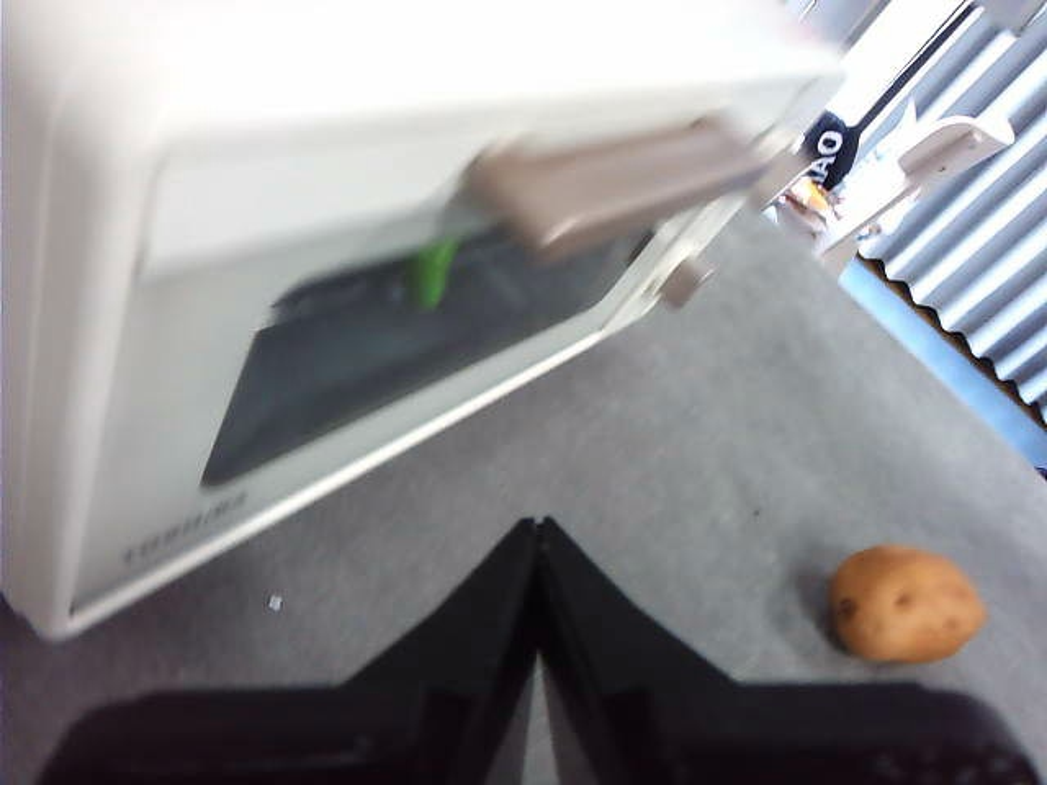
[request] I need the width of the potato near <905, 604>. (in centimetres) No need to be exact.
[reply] 6 cm
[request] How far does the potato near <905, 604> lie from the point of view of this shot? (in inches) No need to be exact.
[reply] 15 in
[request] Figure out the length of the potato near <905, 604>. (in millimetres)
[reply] 87 mm
